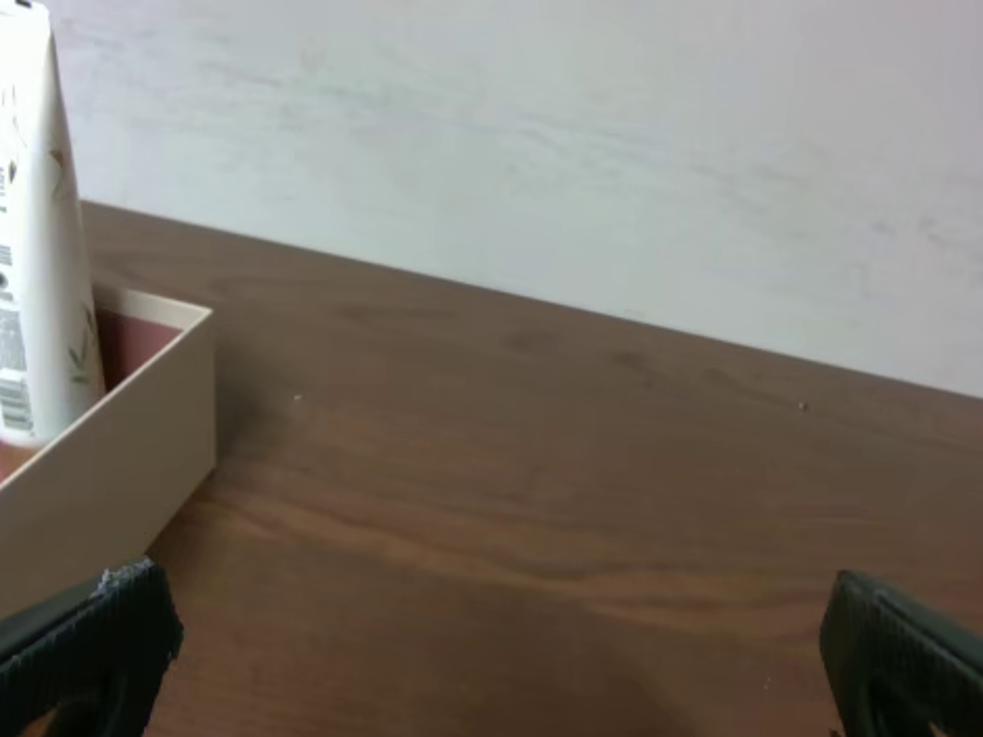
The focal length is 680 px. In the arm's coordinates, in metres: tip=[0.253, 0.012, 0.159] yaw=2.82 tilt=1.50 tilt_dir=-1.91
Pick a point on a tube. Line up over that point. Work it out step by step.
Tube: at (9, 184)
Spot straight below the gripper: below the picture
Gap right in the picture ≈ -0.177 m
Gap up in the picture ≈ 0.182 m
Picture right, in the arm's axes = (cos(yaw), sin(yaw)) = (cos(2.82), sin(2.82)) = (-0.949, 0.316)
Picture up, in the arm's axes = (-sin(yaw), cos(yaw)) = (-0.316, -0.949)
Move = gap right × picture right + gap up × picture up = -0.177 × (-0.949, 0.316) + 0.182 × (-0.316, -0.949) = (0.110, -0.229) m
Goal = tip + move = (0.253, 0.012) + (0.110, -0.229) = (0.363, -0.217) m
Distance to move = √(0.110² + (-0.229)²) = 0.254 m
Lined up before moving (within 0.02 m)? 0.254 ≥ 0.02, so no
